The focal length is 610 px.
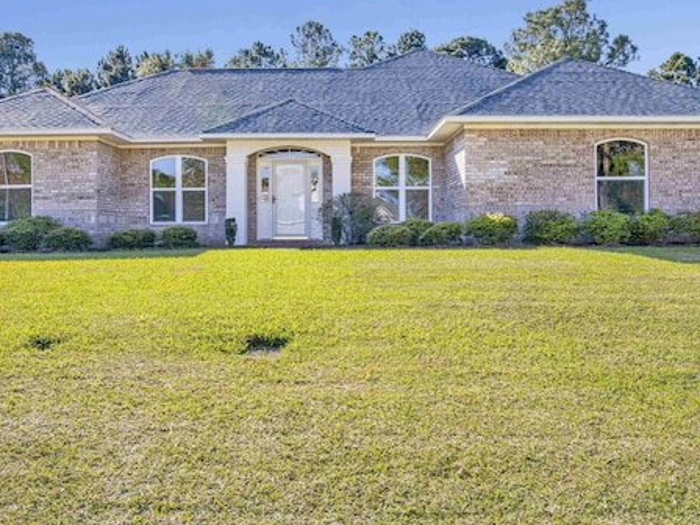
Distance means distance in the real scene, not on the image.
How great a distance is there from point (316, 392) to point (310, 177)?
13.9m

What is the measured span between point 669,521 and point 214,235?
15.4 meters

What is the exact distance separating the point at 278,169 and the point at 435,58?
8028 millimetres

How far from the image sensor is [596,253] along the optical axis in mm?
11151

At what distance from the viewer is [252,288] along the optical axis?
7609mm

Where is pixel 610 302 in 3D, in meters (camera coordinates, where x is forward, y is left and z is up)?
(6.78, -2.85, -0.43)

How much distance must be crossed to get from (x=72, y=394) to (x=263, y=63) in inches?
1765

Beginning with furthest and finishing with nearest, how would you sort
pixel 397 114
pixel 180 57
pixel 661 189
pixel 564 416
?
pixel 180 57
pixel 397 114
pixel 661 189
pixel 564 416

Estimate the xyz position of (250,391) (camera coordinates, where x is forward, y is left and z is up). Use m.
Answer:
(4.41, 0.72, -0.93)

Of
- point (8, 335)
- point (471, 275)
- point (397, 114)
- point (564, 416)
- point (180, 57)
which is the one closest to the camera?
point (564, 416)

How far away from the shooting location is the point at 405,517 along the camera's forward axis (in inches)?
119

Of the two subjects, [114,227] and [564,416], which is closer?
[564,416]

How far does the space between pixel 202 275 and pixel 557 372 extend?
215 inches

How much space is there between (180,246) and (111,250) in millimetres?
1704

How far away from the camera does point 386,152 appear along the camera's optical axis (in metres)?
17.2

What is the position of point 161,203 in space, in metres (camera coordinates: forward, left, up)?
(17.33, 5.43, 1.69)

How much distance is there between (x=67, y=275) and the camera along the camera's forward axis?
884 cm

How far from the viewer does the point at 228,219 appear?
16204 millimetres

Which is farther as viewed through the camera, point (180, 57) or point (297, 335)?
point (180, 57)

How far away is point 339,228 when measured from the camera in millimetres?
15054

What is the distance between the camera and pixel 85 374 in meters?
4.70

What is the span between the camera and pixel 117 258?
450 inches

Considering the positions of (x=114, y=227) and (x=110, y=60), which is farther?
(x=110, y=60)
